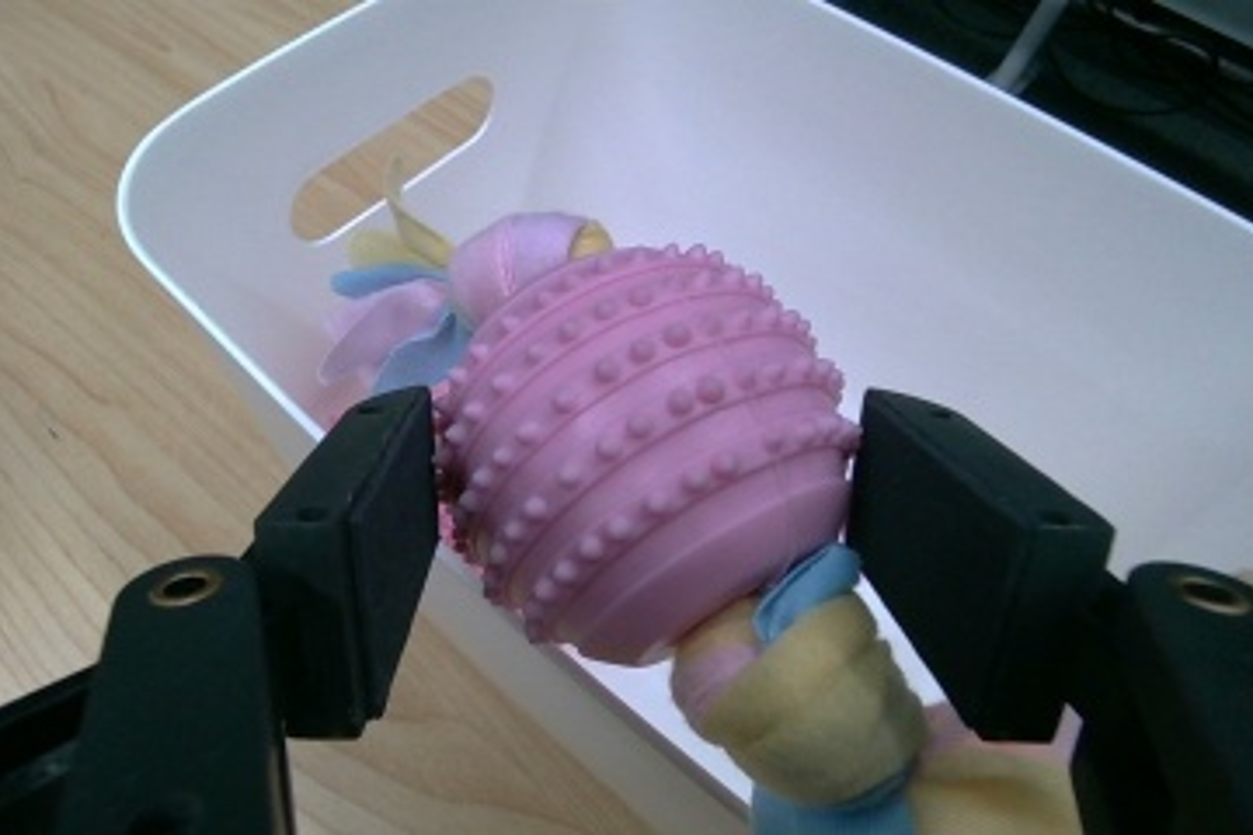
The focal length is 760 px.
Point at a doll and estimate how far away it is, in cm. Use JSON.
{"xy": [649, 440], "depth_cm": 8.4}
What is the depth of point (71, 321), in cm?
31.9
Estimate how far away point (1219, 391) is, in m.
0.198
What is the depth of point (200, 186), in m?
0.182
